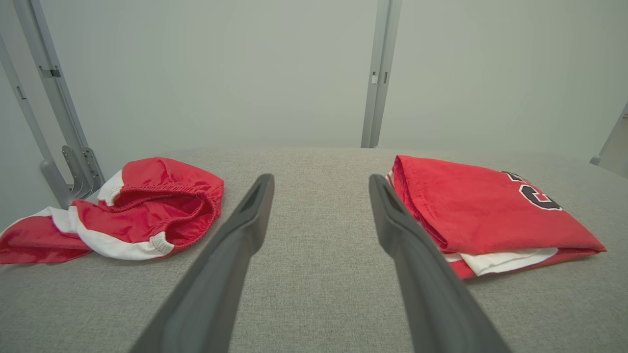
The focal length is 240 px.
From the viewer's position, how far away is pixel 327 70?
0.759 m

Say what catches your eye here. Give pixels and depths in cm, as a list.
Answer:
- crumpled garment [157,206]: 28.3 cm

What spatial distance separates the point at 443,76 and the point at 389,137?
26.3 centimetres

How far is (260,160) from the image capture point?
0.456 m

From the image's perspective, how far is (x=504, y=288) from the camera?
23.5 cm

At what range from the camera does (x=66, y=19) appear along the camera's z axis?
2.122 feet

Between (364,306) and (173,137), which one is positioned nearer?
(364,306)

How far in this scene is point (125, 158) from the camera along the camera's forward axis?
0.854 meters

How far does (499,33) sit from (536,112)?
0.348m

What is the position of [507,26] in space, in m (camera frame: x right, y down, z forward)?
(0.606, -0.448, 0.724)

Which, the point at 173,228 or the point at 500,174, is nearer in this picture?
the point at 173,228

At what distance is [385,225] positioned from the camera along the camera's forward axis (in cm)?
8.5

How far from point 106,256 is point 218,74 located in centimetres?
64.5

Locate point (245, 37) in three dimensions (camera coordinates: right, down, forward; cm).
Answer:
(-20.4, -39.0, 70.3)

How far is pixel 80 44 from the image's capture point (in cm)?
68.1

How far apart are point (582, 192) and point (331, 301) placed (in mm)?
488

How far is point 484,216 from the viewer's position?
28.1 cm

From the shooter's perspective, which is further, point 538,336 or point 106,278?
point 106,278
